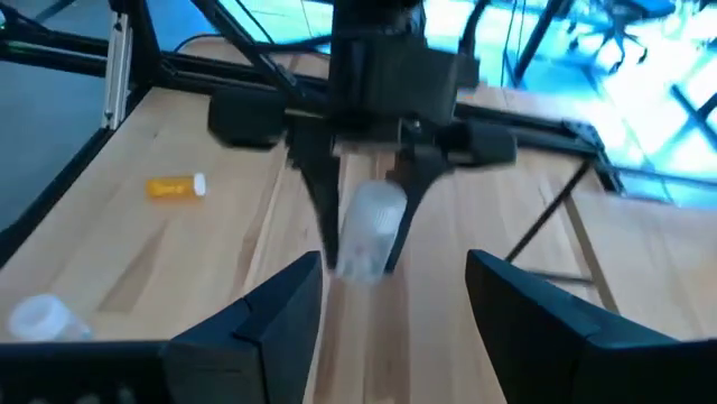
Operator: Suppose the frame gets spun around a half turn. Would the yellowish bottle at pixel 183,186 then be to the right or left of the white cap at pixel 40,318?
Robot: Left.
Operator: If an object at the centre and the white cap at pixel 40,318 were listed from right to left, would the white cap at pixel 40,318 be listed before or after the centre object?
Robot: After.
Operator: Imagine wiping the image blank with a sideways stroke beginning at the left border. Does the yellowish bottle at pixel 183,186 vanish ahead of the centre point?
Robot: Yes.
